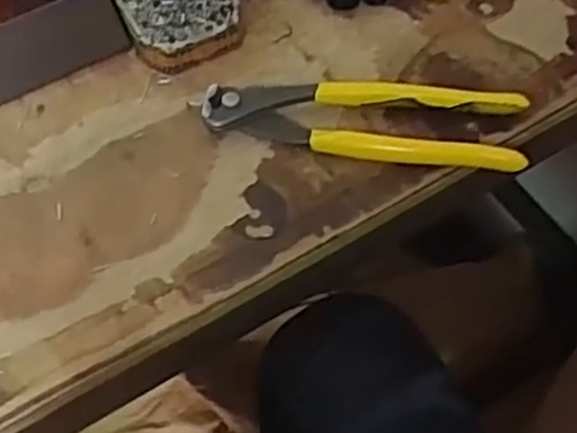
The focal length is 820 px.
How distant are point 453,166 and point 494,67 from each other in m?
0.074

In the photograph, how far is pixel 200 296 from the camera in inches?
15.21

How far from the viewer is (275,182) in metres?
0.416

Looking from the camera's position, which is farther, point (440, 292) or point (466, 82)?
point (440, 292)

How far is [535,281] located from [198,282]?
71.4 centimetres

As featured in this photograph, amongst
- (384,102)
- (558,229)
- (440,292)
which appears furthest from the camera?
(440,292)

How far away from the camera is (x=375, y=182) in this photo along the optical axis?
0.412 meters

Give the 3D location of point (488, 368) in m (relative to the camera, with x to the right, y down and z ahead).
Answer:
(0.264, 0.201, 1.073)

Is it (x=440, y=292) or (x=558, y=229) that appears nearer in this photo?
(x=558, y=229)

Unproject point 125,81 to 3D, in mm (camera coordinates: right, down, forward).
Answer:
(-91, -75, 457)

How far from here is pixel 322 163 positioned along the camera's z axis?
1.373 ft

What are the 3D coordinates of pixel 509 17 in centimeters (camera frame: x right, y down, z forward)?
(12.6, -11.4, 46.3)

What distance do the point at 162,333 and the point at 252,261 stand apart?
0.176 feet

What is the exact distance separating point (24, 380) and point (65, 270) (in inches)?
2.30

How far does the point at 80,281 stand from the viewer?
39.8cm

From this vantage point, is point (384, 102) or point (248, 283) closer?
point (248, 283)

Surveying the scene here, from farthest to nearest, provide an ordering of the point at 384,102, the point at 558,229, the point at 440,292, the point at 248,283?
the point at 440,292 > the point at 558,229 > the point at 384,102 > the point at 248,283

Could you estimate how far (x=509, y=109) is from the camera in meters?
0.420

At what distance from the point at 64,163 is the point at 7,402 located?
13.0cm

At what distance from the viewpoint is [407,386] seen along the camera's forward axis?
0.411 meters

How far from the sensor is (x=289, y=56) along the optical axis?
46.1 cm

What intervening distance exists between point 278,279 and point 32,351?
119 millimetres

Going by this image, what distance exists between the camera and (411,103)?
42.6cm
